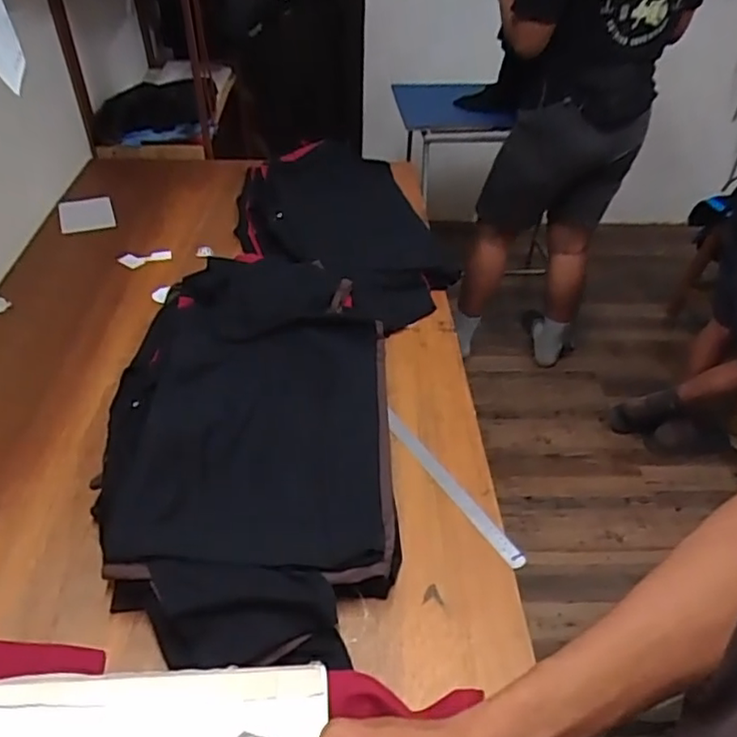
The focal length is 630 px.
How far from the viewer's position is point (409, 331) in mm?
1168

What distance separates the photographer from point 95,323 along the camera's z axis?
1187 mm

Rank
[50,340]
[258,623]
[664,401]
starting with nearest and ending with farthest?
[258,623] → [50,340] → [664,401]

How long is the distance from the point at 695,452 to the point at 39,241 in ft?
6.527

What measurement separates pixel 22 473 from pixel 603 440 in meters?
1.740

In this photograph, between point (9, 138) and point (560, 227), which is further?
point (560, 227)

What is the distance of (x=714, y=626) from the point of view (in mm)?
375

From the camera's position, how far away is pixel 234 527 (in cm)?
78.7

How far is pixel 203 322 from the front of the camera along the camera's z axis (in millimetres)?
1031

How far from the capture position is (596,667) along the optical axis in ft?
1.233

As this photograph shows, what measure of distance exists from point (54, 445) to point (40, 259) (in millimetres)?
515

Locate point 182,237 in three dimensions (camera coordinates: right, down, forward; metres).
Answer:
(-0.406, -0.286, 1.374)

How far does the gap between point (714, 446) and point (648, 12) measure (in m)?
1.324

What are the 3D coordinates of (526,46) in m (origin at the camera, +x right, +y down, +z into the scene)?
(0.445, -0.906, 1.769)

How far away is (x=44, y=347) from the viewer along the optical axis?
1115 mm

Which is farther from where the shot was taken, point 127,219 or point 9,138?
point 127,219

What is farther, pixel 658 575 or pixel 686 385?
pixel 686 385

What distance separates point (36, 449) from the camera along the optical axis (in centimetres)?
92.9

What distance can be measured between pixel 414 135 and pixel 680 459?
1.362 m

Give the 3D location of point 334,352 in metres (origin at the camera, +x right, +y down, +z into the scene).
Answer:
(-0.056, -0.026, 1.052)

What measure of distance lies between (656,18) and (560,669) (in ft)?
6.249

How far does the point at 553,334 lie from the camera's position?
7.297ft

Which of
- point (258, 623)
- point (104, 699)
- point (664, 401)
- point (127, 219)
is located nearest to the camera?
point (104, 699)
